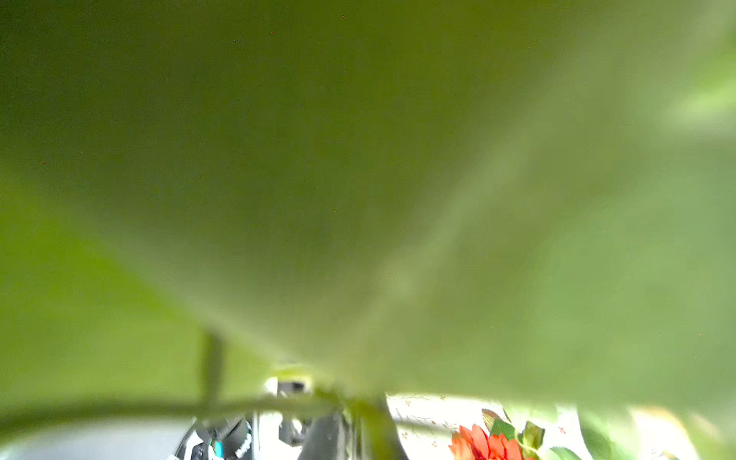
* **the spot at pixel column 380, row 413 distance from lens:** 6.8 cm
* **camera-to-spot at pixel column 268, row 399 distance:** 9.2 cm
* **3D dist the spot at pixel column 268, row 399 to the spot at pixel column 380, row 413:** 4.6 cm
